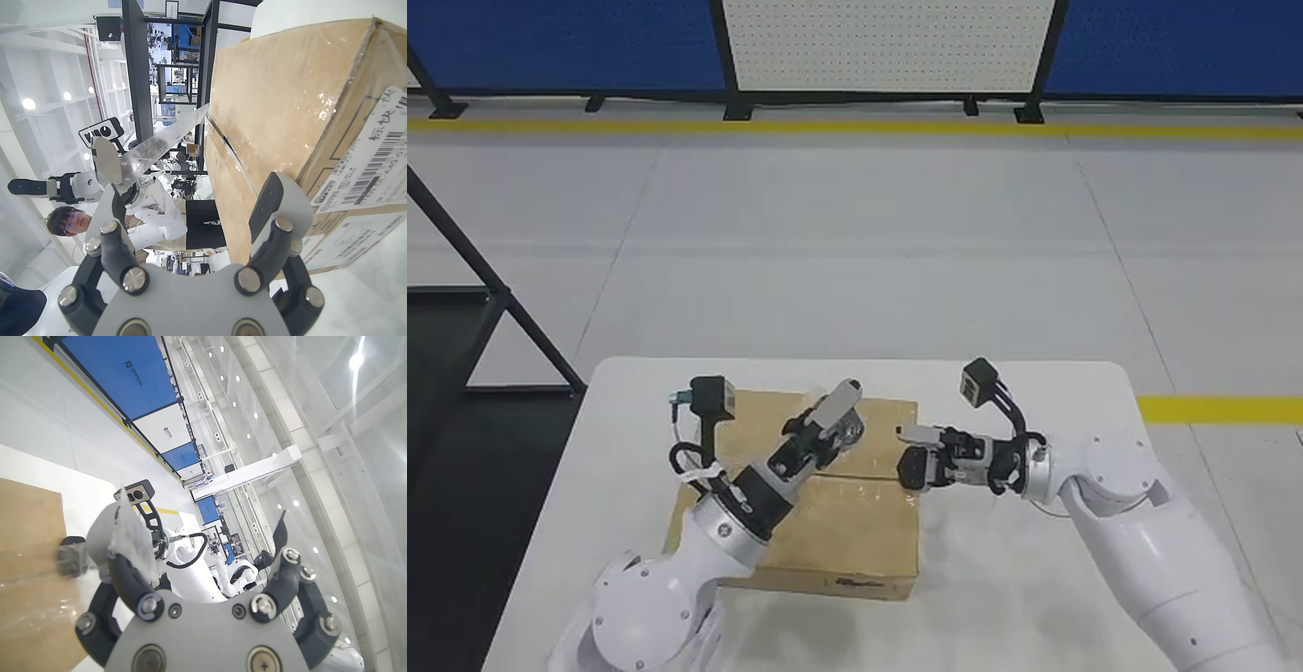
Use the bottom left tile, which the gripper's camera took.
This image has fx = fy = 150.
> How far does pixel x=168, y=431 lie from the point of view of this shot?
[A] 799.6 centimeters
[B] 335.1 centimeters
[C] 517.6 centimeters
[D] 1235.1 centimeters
B
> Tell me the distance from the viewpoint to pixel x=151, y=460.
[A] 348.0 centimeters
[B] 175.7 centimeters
A
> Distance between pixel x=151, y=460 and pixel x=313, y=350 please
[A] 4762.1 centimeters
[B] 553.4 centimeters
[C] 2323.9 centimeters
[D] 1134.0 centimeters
B
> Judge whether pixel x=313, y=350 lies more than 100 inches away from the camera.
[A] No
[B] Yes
B
